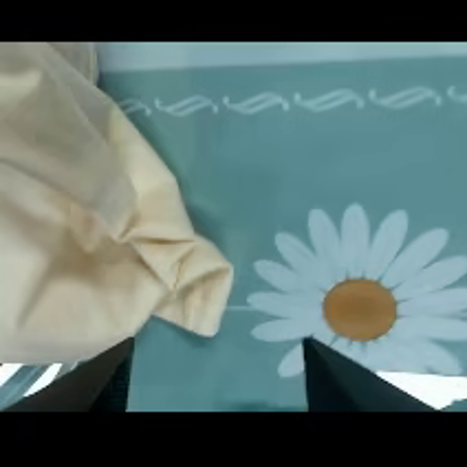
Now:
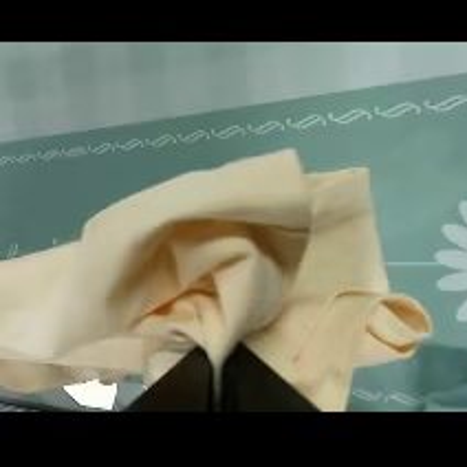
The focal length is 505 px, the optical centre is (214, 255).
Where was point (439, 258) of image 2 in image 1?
[252, 302]
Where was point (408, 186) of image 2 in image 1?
[211, 207]
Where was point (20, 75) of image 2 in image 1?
out of view
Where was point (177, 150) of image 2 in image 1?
out of view
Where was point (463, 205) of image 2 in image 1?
[281, 238]
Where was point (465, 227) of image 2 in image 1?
[284, 266]
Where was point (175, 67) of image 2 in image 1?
out of view
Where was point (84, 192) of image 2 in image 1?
out of view
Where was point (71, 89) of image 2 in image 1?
out of view
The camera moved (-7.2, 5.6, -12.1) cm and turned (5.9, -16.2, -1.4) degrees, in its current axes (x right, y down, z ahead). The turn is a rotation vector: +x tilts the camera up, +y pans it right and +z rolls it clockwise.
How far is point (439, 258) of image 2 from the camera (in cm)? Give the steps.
Same point in image 1: (252, 302)
Lens distortion: small
With the camera's turn undone = (252, 302) rotated by (-5.9, 16.2, 1.4) degrees = (403, 363)
Parallax in y = 363 − 258 = 105 px
Pixels from centre = 363 − 255 = 108 px
Depth = (focal length × move down − pixels from centre × move ahead) ÷ parallax = (505 × 5.6 − 108 × (-12.1)) ÷ 105 = (2828 − (-1306.8)) ÷ 105 = 4134.8 ÷ 105 = 39.4 cm
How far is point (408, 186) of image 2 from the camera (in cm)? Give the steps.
Same point in image 1: (211, 207)
Lens distortion: small
With the camera's turn undone = (211, 207) rotated by (-5.9, 16.2, 1.4) degrees = (358, 260)
Parallax in y = 260 − 186 = 74 px
Pixels from centre = 260 − 255 = 5 px
Depth = (focal length × move down − pixels from centre × move ahead) ÷ parallax = (505 × 5.6 − 5 × (-12.1)) ÷ 74 = (2828 − (-60.5)) ÷ 74 = 2888.5 ÷ 74 = 39.0 cm
